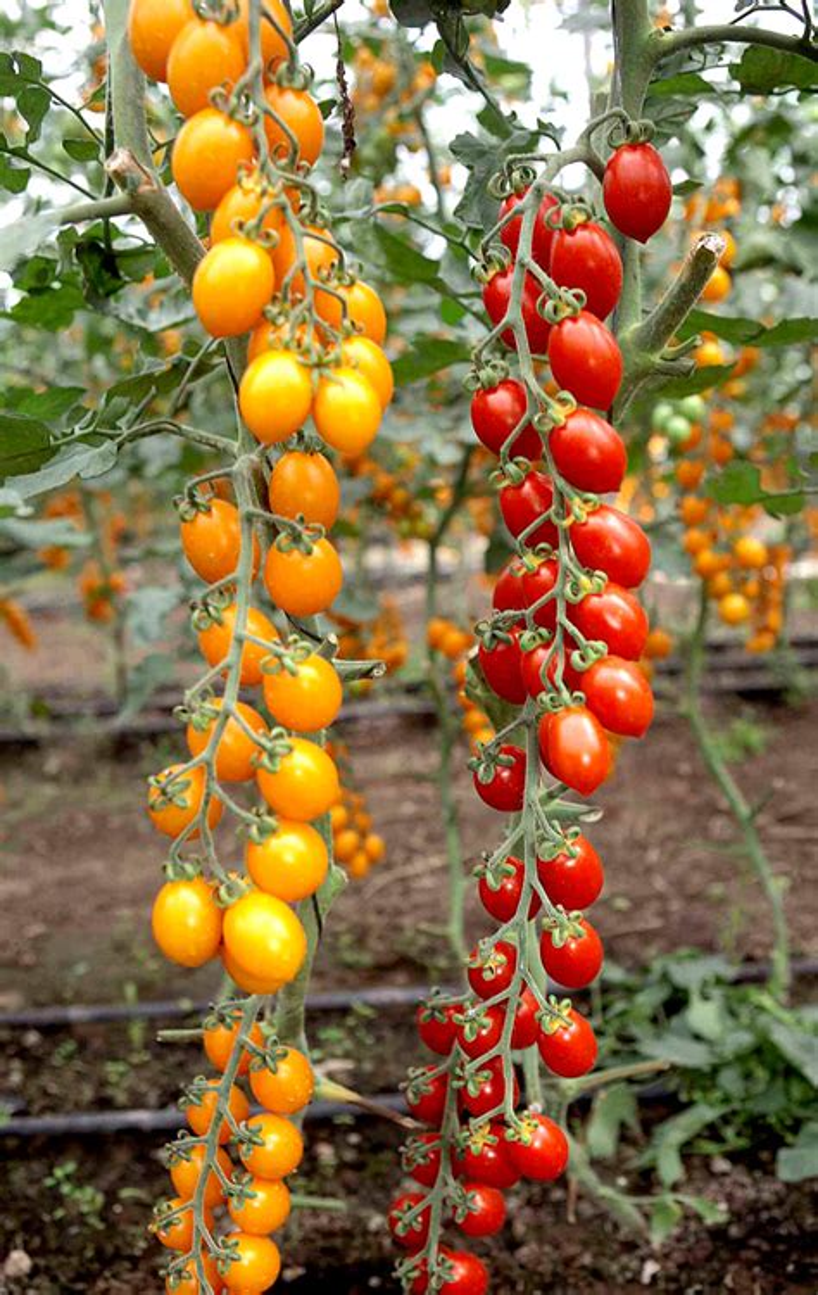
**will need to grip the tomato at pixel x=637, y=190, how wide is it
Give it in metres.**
Approx. 0.026m

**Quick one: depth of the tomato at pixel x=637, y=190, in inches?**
Approx. 27.8in

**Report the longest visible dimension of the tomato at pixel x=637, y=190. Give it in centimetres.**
Approx. 3.7cm

